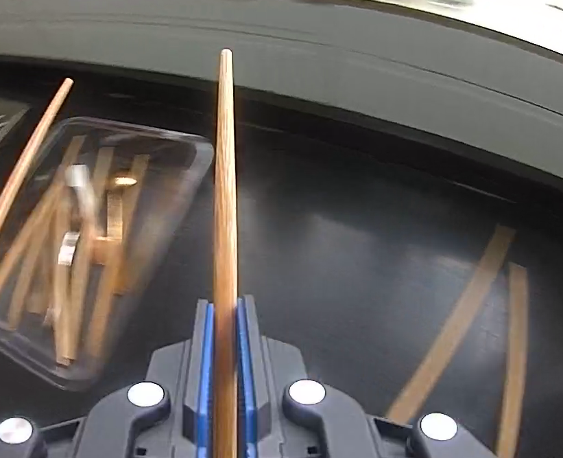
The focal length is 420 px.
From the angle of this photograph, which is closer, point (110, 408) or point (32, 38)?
point (110, 408)

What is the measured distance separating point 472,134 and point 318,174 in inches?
6.51

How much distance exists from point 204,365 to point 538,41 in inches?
13.72

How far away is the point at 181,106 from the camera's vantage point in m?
0.50

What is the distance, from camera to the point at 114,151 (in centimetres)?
45.1

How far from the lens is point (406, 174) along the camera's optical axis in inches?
16.82

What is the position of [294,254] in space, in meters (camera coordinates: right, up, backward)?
(0.012, -0.023, -0.387)

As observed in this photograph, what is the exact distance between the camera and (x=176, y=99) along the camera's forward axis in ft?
1.61

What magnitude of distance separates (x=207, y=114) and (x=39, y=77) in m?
0.32

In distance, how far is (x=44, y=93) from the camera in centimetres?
55.2

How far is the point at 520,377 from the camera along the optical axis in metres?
0.31

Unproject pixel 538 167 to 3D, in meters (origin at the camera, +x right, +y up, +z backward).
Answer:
(0.266, 0.058, -0.370)

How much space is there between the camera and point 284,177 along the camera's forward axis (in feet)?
1.43

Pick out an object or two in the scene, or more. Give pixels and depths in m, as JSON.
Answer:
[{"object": "tray", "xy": [182, 199], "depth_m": 0.385}]

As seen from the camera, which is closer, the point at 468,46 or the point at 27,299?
the point at 468,46

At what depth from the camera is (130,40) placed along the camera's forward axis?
45.1 cm

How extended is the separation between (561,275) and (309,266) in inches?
10.28

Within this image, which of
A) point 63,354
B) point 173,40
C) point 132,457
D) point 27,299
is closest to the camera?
point 132,457
